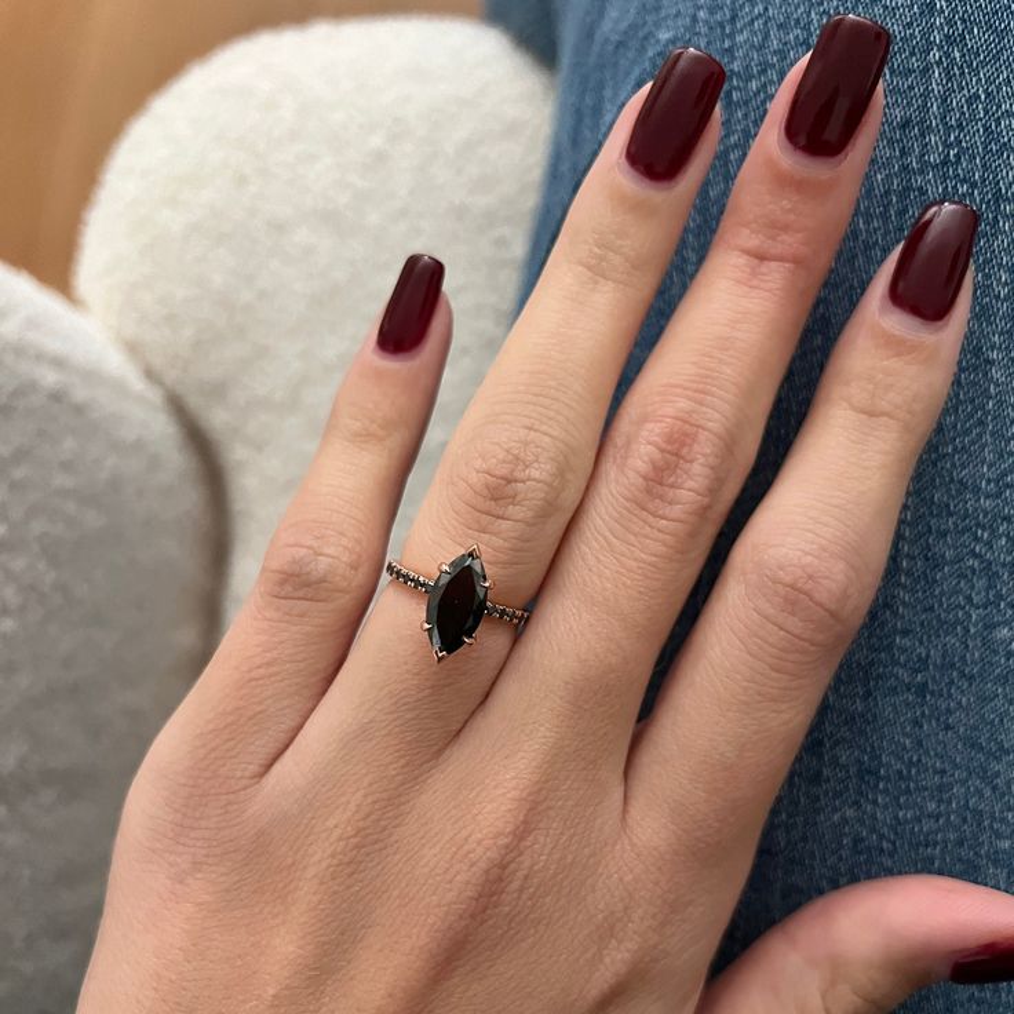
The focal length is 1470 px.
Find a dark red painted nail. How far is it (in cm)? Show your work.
Position in the image: (838, 86)
Opposite edges: (806, 153), (865, 18)
Apparent span = sqrt((865 - 806)^2 + (153 - 18)^2) = 147 px
Real span ≈ 1.8 cm
Distance = focal length * real span / apparent span = 1470 * 1.8 / 147 = 18.0 cm
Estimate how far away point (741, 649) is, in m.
0.188
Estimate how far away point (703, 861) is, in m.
0.191
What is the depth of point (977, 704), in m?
0.199
